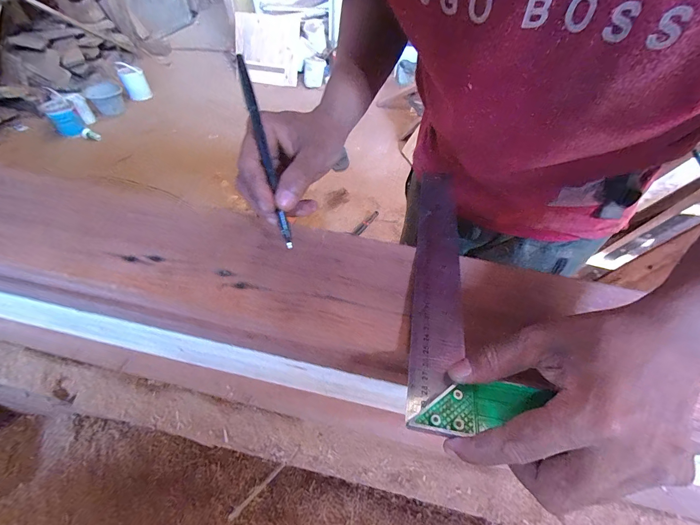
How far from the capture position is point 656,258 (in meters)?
1.026

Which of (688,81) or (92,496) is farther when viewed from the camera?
(92,496)

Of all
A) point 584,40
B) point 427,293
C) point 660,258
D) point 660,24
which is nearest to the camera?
point 660,24

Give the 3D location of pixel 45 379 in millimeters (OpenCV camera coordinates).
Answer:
(-464, 178, 457)

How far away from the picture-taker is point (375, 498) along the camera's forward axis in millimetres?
527

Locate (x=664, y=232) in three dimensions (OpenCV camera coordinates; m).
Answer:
(1.022, -0.097, 0.973)

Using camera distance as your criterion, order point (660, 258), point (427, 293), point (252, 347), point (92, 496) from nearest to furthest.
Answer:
1. point (427, 293)
2. point (252, 347)
3. point (92, 496)
4. point (660, 258)

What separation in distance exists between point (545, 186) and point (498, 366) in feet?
0.897

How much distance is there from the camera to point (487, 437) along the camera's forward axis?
17.2 centimetres

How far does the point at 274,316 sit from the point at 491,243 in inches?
13.33

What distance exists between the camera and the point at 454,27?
0.207 m

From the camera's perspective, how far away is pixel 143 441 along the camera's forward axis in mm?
698

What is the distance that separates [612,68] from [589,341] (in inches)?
6.24

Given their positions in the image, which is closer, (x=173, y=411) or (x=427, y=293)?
(x=427, y=293)

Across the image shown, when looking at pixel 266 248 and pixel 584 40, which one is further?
pixel 266 248

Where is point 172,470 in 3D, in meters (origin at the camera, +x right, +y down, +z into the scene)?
(-0.386, 0.453, 0.653)

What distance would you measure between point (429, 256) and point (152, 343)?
0.350 metres

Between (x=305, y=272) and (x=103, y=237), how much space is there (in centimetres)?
19.5

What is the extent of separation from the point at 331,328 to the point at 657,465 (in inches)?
7.93

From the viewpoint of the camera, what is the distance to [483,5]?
7.30 inches

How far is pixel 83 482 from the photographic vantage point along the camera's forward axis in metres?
0.644

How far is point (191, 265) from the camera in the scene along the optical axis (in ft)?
0.894

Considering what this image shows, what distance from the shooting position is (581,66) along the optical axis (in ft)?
0.601
